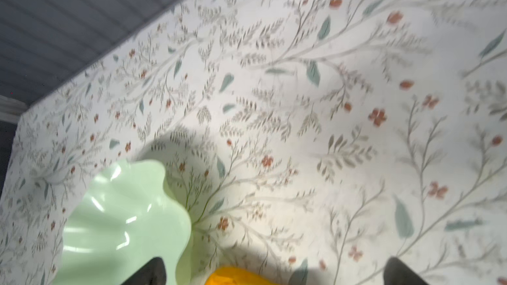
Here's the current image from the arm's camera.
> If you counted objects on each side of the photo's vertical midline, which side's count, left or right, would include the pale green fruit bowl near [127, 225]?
left
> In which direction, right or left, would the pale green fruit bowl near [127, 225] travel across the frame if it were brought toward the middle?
right
